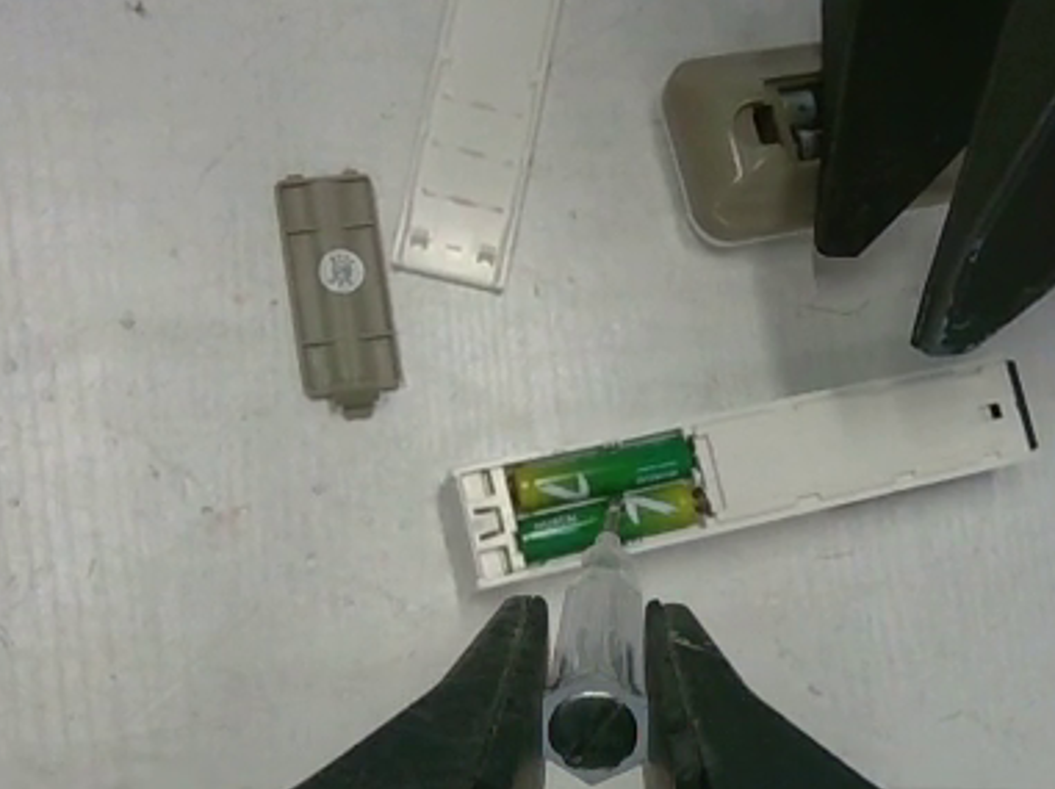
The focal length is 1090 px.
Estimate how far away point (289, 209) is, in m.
0.269
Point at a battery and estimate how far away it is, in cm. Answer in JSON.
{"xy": [544, 485], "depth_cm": 25.2}
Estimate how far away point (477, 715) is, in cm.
10.1
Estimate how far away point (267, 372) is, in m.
0.264
